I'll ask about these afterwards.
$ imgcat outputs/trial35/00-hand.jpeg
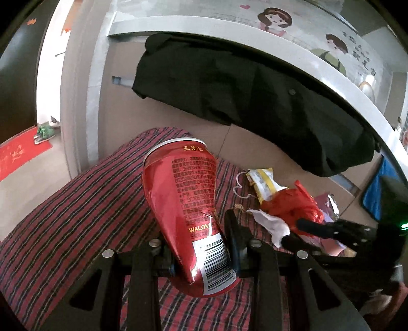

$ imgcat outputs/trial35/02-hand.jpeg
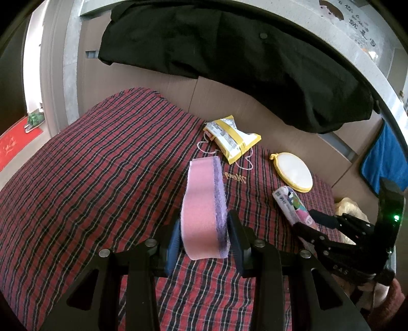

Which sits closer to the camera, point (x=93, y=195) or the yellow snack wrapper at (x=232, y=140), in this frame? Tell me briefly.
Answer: Closer: point (x=93, y=195)
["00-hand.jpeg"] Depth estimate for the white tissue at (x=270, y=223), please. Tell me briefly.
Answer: Roughly 23.8 centimeters.
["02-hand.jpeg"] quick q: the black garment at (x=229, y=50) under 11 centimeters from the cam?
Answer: no
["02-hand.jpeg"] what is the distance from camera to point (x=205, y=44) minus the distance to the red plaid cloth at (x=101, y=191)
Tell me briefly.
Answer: Point (x=205, y=44) is farther by 7.0 centimeters.
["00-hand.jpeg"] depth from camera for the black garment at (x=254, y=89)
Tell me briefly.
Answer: The black garment at (x=254, y=89) sits about 28.6 centimeters away.
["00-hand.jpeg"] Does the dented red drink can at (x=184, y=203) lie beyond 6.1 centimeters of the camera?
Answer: yes
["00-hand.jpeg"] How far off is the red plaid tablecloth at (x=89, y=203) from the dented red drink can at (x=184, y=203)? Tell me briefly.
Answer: Around 18.4 centimeters.
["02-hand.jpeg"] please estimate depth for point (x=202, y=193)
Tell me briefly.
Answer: 11.4 centimeters, roughly.
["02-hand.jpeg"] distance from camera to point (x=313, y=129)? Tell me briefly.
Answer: 23.6 centimeters or so.
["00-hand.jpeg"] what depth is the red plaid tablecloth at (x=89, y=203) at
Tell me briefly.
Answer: I'd estimate 17.7 centimeters.
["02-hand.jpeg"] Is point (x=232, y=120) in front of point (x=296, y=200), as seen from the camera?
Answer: no
